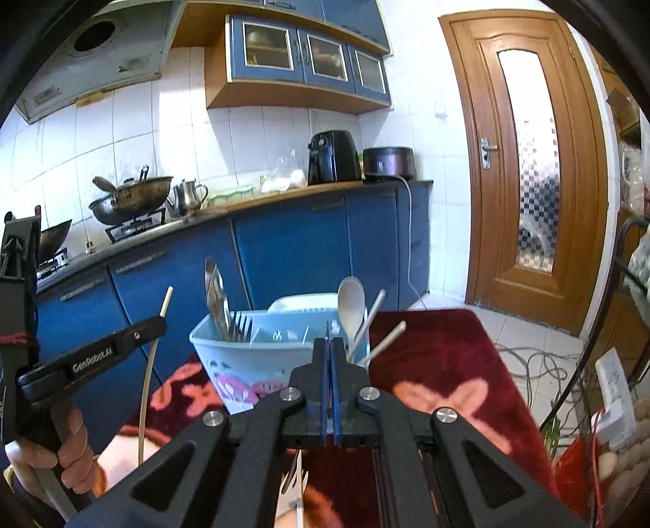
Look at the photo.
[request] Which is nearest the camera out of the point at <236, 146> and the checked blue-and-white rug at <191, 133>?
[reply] checked blue-and-white rug not visible
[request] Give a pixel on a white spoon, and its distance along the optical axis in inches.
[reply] <350, 305>, 10.0 inches
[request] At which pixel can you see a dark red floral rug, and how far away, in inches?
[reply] <439, 366>, 13.3 inches
